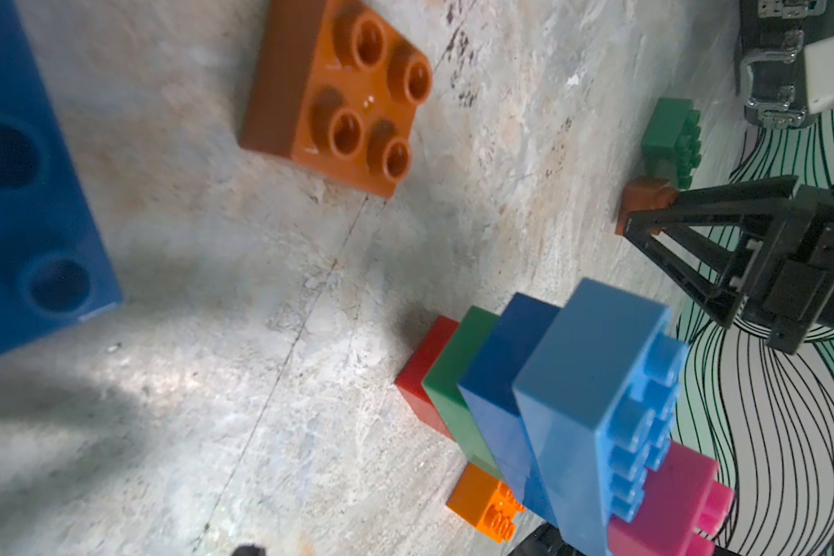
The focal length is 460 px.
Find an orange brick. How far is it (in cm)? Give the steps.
Position in the image: (344, 80)
Edge pixels: (258, 63), (419, 104)
Apparent size = sqrt((419 - 258)^2 + (104 - 63)^2) = 166 px
Physical size: about 3.5 cm
Depth = focal length * physical size / apparent size = 460 * 3.5 / 166 = 9.7 cm
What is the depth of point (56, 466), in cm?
9.3
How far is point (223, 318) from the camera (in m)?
0.11
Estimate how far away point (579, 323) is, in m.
0.11
